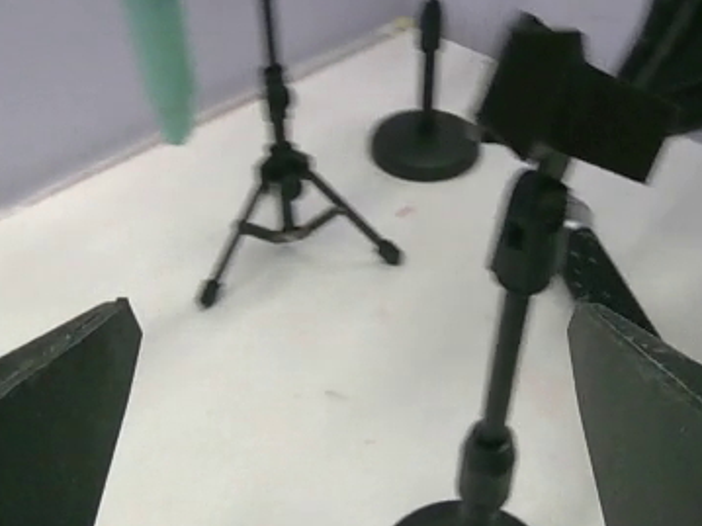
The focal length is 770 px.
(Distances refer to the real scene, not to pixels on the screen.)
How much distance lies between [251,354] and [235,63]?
0.386 meters

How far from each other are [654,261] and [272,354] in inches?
12.55

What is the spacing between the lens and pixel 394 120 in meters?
0.759

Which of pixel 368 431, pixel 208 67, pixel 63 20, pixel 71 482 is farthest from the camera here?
pixel 208 67

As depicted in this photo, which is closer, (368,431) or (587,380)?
(587,380)

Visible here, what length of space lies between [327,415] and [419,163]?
282mm

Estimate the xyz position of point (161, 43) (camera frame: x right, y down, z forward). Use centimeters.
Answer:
(-10.9, -12.6, 43.8)

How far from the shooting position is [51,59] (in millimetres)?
663

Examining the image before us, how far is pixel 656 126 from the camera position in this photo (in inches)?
8.69

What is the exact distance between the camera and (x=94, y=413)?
13.3 centimetres

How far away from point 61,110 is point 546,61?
600mm

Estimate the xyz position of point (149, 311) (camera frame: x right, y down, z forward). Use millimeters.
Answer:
(-152, 36, 588)

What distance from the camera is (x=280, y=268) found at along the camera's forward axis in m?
0.621

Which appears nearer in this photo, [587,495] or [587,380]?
[587,380]

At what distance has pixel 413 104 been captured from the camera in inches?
31.97

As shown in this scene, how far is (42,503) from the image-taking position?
0.113m

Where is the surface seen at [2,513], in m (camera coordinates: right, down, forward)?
(-0.045, 0.032, 0.101)

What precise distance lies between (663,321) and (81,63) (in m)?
0.540

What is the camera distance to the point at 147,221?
0.668m

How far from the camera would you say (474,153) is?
0.718 meters

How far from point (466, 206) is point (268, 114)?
0.717 feet

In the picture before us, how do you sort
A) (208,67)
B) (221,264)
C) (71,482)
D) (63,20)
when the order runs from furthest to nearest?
1. (208,67)
2. (63,20)
3. (221,264)
4. (71,482)
